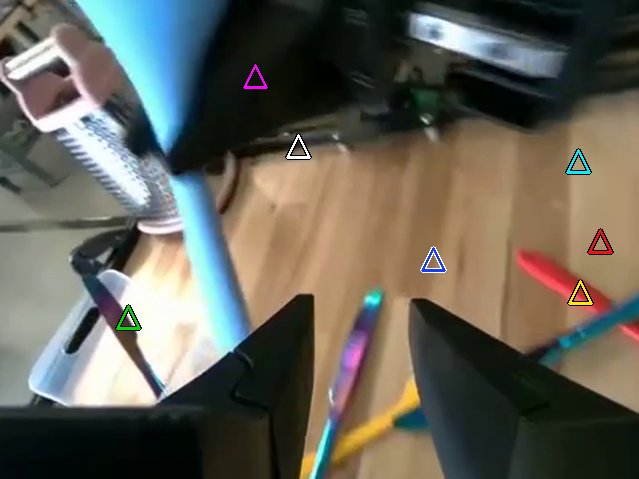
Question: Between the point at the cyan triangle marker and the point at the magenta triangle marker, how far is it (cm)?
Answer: Looks like 34.3 centimetres.

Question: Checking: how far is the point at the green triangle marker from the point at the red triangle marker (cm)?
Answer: About 45.4 centimetres, straight-line.

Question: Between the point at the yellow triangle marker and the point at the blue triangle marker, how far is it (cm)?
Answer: About 11.8 centimetres apart.

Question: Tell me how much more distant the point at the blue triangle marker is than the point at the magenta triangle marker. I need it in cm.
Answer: Close to 26.5 centimetres.

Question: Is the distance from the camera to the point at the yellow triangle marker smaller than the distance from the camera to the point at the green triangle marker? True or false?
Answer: true

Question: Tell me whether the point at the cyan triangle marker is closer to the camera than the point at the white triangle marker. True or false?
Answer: true

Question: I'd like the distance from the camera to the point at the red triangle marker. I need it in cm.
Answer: Depth: 33.1 centimetres.

